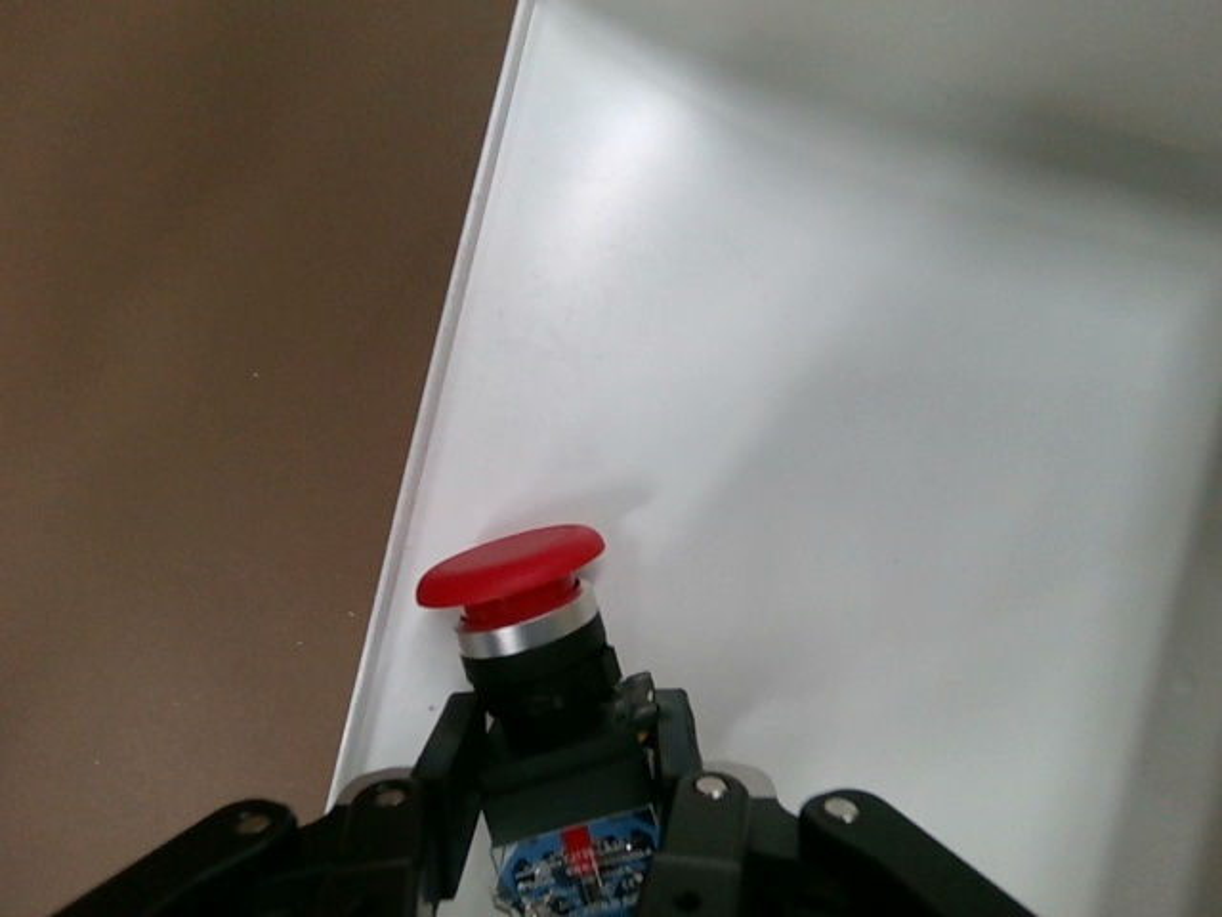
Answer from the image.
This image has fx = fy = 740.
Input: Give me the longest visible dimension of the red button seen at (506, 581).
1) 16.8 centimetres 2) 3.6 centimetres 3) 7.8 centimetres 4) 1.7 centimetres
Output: 2
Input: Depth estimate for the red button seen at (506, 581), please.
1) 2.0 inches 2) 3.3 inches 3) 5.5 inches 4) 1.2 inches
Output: 3
